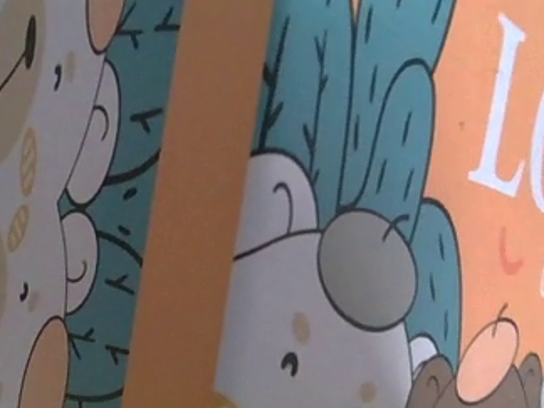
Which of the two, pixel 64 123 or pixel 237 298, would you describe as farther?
pixel 64 123

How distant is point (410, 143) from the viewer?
0.08 meters

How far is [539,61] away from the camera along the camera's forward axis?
0.11 metres

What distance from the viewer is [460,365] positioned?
3.97 inches

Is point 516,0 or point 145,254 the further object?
point 516,0

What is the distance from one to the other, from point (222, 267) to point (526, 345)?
7.7cm

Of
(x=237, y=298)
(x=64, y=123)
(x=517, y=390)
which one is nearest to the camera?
(x=237, y=298)

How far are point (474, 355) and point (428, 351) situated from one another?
0.59 inches

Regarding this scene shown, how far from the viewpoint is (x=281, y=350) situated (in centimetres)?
6.9

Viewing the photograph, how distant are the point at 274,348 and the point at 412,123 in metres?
0.03

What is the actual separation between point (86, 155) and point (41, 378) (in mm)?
30

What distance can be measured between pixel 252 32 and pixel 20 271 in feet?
0.16

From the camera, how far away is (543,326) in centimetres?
12.5

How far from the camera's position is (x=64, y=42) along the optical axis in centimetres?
9.1

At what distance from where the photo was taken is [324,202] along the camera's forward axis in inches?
2.83

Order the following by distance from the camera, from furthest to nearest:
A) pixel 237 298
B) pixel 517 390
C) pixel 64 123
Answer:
pixel 517 390 → pixel 64 123 → pixel 237 298

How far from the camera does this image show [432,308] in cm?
9.2

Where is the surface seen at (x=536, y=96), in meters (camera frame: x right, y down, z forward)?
(0.042, -0.017, 0.112)

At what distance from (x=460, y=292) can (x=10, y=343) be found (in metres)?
0.07

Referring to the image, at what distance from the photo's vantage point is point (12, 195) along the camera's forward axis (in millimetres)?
96

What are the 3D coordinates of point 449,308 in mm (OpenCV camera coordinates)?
(25, 15, 96)

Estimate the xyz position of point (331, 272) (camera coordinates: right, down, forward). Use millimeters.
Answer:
(6, 8, 74)

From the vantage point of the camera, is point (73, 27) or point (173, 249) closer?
point (173, 249)
